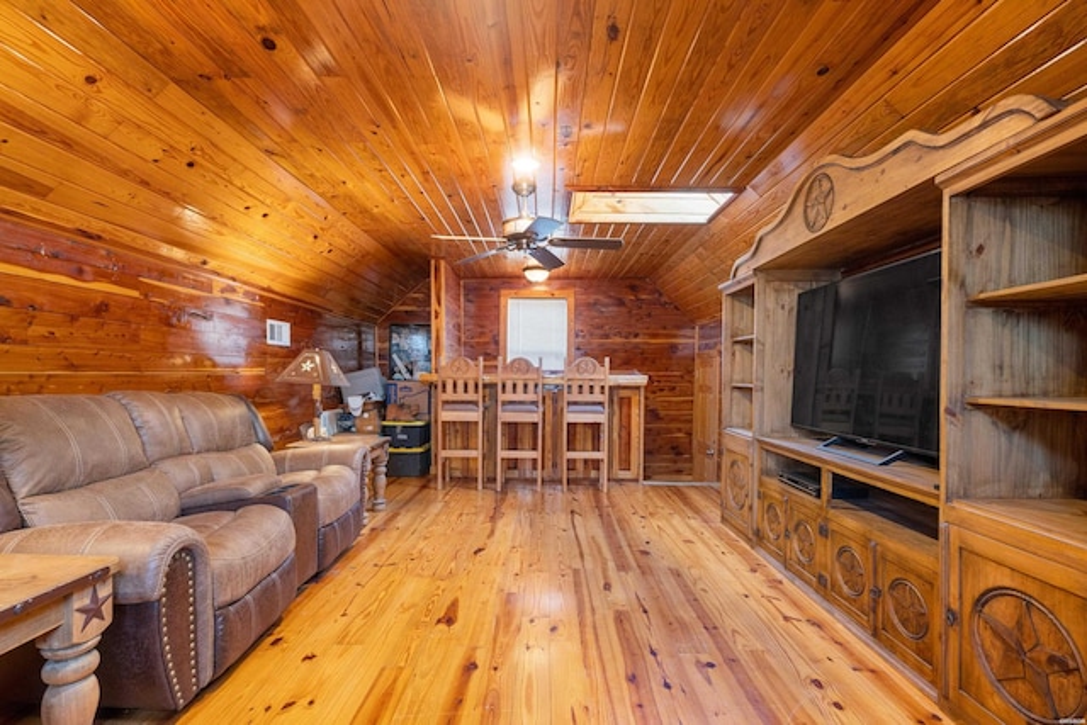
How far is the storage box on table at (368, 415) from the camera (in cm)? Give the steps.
Opposite edges: (368, 400), (368, 434)
Real span: about 33.6 cm
Span in the image = 434 - 400 = 34 px
Focal length: about 450 px
Depth = focal length * real span / span in the image = 450 * 33.6 / 34 = 444.7 cm
